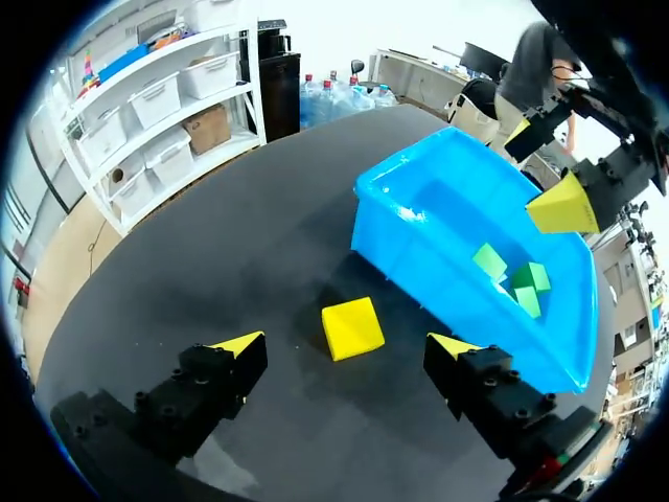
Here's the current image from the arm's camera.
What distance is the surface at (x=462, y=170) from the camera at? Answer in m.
0.211

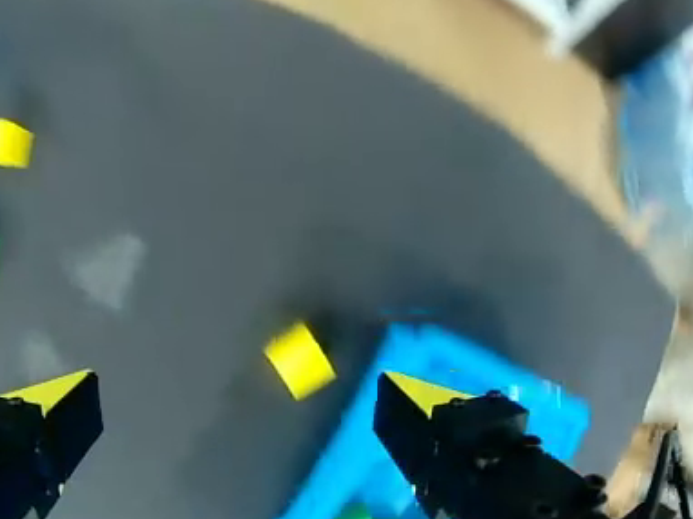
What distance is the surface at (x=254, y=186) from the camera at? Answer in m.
0.259

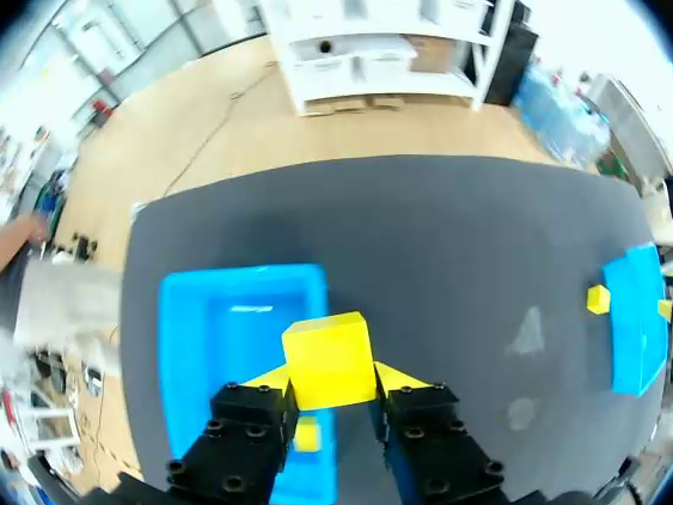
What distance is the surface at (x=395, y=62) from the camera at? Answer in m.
0.992

